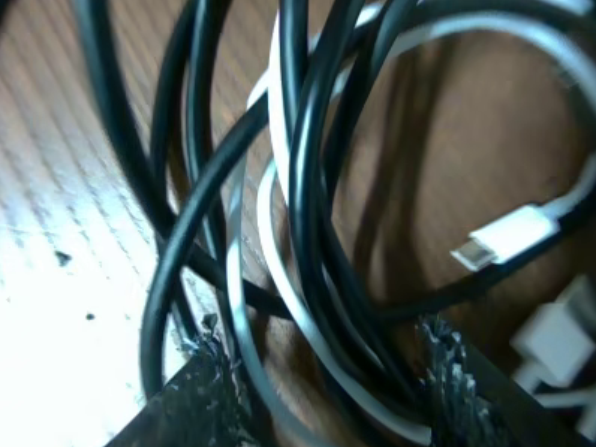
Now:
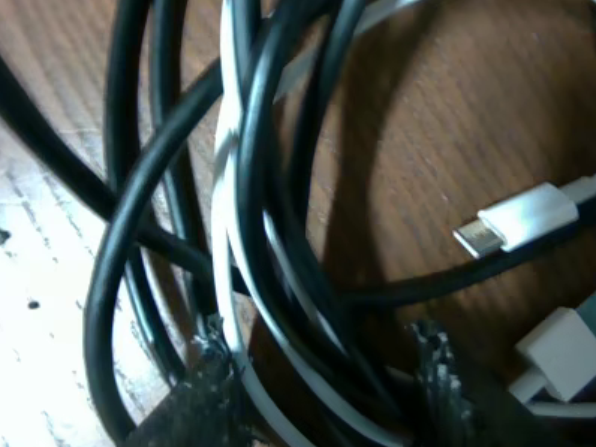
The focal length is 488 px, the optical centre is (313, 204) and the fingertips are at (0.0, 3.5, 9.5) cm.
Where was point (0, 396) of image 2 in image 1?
[58, 393]
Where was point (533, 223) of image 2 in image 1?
[519, 239]
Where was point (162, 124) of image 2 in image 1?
[201, 167]
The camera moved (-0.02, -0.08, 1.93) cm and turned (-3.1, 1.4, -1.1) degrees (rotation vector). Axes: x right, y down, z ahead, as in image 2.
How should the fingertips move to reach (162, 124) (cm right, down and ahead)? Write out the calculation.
In image 1: (201, 167)
Lens distortion: small
With the camera's turn undone = (201, 167) rotated by (3.1, -1.4, 1.1) degrees = (189, 138)
Shift in x = 189 - 162 = 27 px
Pixels from centre = 189 - 313 = -124 px
Depth = (focal length * move right - pixels from centre * move ahead) / shift = (488 * (-0.02) - (-124) * 1.93) / 27 = (-9.76 - (-239.32)) / 27 = 229.56 / 27 = 8.5 cm
Right of the camera = (x - centre x) * depth / focal length = (162 - 313) * 8.5 / 488 = -2.6 cm
Down from the camera = (y - centre y) * depth / focal length = (124 - 204) * 8.5 / 488 = -1.4 cm
From the fingertips = (right, down, depth) - fingertips = (-2.6, -1.4, 8.5) - (0.0, 3.5, 9.5) = (-2.6, -4.9, -1.0) cm
Would closing now pinch that exact spot? no
